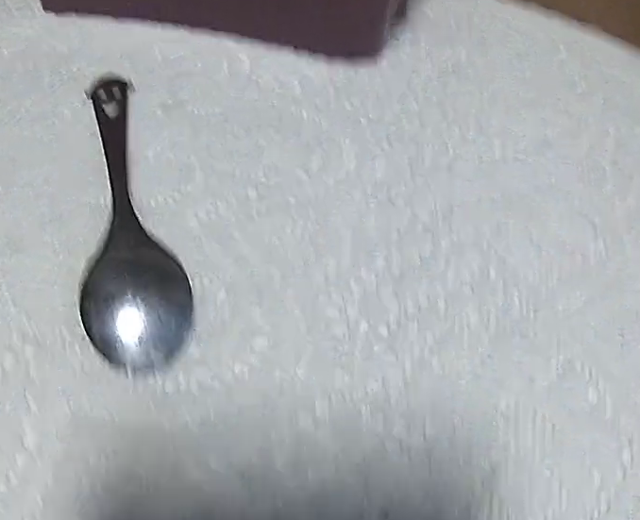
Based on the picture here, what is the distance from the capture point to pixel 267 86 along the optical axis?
0.714ft

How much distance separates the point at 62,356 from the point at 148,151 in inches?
3.16

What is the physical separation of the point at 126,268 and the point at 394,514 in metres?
0.09

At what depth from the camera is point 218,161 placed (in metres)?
0.18

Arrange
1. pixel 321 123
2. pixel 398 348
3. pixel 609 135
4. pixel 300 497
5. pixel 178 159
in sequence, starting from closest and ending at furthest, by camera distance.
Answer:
pixel 300 497 < pixel 398 348 < pixel 178 159 < pixel 321 123 < pixel 609 135

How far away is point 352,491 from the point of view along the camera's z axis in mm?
119

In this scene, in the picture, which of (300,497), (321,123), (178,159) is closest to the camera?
(300,497)

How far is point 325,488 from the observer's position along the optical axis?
11.8 centimetres

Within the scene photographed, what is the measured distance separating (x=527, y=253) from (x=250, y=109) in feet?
0.35

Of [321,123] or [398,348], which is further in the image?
[321,123]

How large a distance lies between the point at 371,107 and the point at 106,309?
0.417 feet

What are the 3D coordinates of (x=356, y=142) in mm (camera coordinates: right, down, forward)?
(13, -41, 198)

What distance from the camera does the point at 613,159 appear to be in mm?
220

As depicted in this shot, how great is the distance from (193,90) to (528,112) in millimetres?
135

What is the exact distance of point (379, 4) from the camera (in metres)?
0.22

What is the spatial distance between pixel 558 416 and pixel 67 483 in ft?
0.40

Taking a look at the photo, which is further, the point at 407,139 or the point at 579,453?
the point at 407,139

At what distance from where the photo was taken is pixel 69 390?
0.13m

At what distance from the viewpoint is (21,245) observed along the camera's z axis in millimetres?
154

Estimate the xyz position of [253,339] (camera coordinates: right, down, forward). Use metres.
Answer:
(-0.016, 0.019, 0.142)

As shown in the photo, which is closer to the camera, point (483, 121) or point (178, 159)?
point (178, 159)

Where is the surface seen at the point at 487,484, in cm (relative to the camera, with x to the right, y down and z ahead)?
(4.0, 5.0, 12.3)

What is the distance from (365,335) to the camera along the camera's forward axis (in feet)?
0.48
